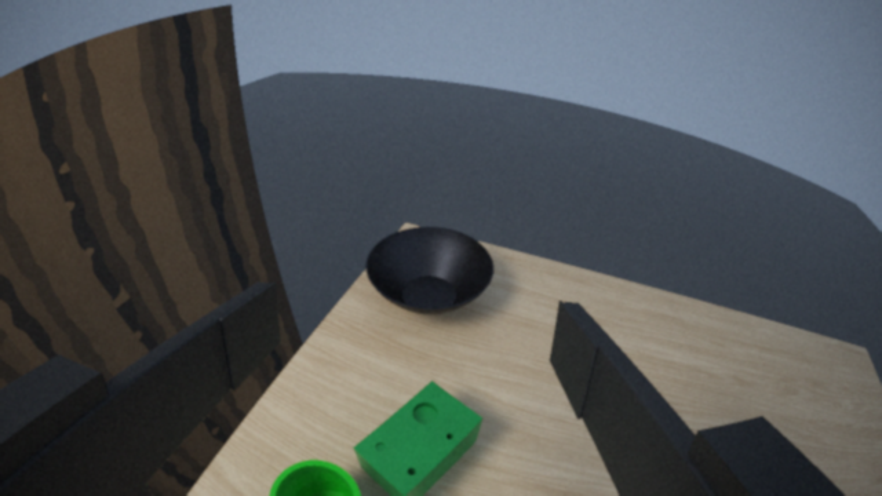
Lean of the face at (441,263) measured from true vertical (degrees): 43 degrees
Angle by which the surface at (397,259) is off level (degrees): 50 degrees
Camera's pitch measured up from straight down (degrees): 53 degrees
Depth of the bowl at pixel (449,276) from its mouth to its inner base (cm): 5.0 cm
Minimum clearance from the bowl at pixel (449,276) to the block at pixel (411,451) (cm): 8.2 cm
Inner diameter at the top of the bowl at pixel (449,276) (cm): 14.4 cm
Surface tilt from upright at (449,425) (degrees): 90 degrees
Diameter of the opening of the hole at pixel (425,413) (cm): 2.1 cm
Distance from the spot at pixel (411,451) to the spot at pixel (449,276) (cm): 25.8 cm
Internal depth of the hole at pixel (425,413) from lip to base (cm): 0.8 cm
